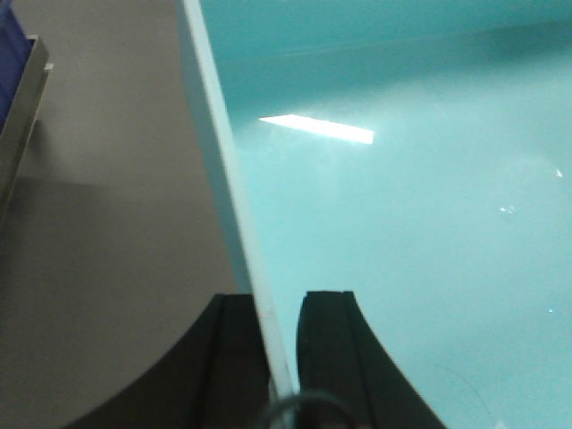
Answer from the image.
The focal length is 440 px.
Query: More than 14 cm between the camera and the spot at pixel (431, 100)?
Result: Yes.
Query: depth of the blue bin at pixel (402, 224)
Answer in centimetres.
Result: Approx. 22.0 cm.
